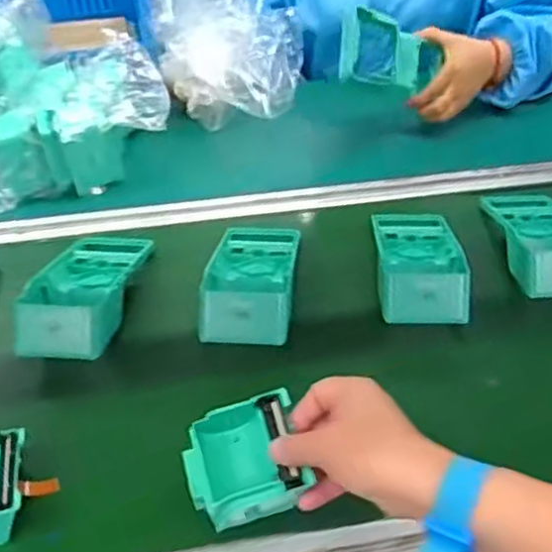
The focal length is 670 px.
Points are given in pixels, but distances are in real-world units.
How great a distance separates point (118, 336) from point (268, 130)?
1.420ft

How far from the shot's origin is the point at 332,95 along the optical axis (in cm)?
93.0

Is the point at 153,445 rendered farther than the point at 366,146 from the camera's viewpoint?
No

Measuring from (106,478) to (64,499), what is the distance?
0.035 meters

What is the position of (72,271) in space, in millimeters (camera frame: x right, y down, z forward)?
(-204, -2, 696)

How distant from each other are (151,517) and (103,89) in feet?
1.857

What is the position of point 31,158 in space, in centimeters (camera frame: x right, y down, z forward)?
(-28.0, -13.1, 80.9)

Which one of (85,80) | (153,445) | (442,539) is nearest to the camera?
(442,539)

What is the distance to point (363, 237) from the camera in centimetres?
74.4

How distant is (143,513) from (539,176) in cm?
63.8

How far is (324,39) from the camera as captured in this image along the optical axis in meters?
1.133

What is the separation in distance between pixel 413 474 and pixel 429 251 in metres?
0.379

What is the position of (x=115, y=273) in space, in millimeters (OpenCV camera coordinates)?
(-162, 0, 700)

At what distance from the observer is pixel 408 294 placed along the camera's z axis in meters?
0.616

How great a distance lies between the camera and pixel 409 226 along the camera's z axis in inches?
29.43

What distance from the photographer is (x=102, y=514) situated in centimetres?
51.0

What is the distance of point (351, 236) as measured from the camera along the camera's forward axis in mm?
750

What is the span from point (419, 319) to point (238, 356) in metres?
0.173

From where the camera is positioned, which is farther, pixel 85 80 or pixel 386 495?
pixel 85 80

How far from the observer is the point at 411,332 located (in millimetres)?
647

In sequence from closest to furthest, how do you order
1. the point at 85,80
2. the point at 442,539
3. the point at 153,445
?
1. the point at 442,539
2. the point at 153,445
3. the point at 85,80

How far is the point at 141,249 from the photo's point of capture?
733mm
